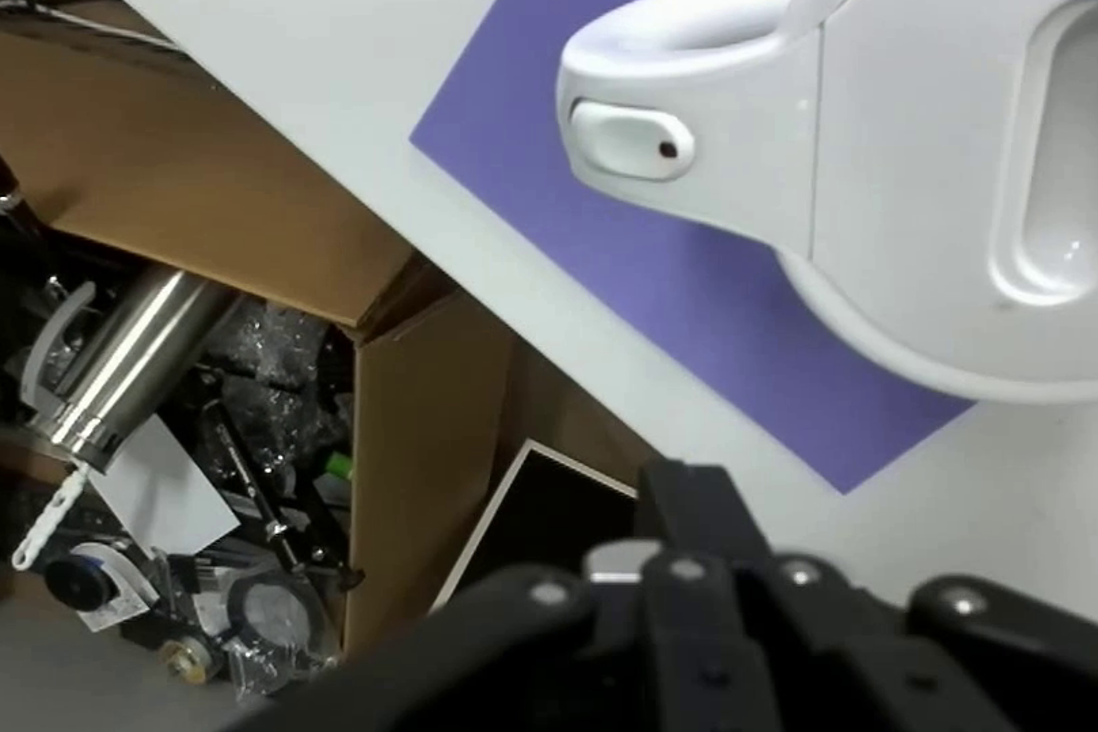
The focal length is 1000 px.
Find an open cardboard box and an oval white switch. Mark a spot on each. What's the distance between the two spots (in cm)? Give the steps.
Open cardboard box: at (437, 470), depth: about 108.9 cm
Oval white switch: at (631, 140), depth: about 23.1 cm
Gap across the image: about 16.0 cm
Depth gap = 108.9 - 23.1 = 85.8 cm
Straight-line distance = sqrt(gap across the image^2 + depth gap^2) = sqrt(16.0^2 + 85.8^2) = 87.3 cm
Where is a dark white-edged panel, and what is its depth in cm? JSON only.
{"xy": [546, 519], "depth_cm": 125.6}
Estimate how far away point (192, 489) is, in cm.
107.2
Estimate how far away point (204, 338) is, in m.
0.97
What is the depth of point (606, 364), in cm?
47.9
